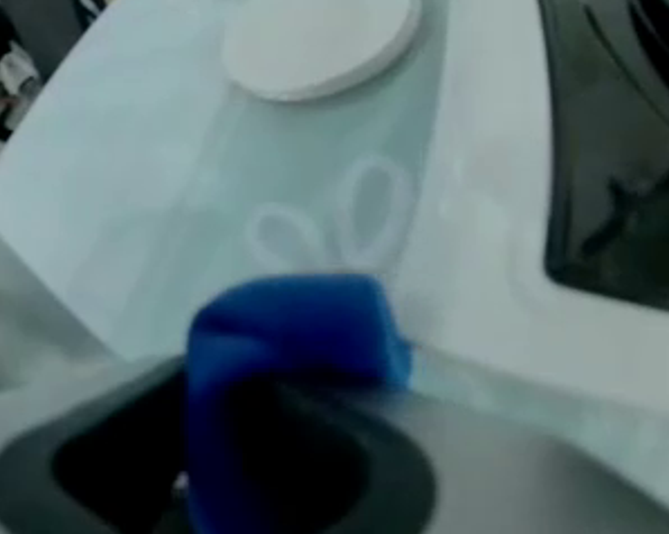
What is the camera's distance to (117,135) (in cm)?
26.8

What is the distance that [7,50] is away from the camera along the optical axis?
1.563 meters

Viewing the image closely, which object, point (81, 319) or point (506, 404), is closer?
point (506, 404)

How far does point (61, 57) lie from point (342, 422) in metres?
1.034

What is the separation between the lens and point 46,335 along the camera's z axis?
1.148 m

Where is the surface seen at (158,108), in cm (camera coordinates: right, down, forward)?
(-16.0, -14.7, 26.1)

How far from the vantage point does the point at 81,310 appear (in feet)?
0.709

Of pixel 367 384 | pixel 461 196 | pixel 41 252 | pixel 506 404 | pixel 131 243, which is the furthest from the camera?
pixel 41 252

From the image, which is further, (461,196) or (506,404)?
(461,196)

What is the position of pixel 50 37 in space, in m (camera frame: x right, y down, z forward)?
(-0.698, -0.580, 0.521)

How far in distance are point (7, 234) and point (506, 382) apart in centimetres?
47.8

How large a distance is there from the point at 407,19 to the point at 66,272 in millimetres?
334

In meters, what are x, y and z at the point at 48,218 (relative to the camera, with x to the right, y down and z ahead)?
(-0.289, -0.038, 0.262)

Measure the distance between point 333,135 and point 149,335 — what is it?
0.173 meters

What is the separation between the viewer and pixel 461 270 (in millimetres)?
165

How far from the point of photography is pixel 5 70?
1752mm

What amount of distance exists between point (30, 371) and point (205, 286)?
1.602 m

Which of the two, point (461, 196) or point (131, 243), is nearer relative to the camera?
point (461, 196)

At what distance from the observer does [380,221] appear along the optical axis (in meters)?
0.181

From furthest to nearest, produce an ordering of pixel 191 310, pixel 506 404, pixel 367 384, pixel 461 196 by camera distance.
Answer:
pixel 191 310
pixel 461 196
pixel 506 404
pixel 367 384

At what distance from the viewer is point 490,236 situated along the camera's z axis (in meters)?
0.165

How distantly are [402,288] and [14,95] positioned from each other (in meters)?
3.924

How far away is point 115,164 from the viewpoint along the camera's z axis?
0.835 ft
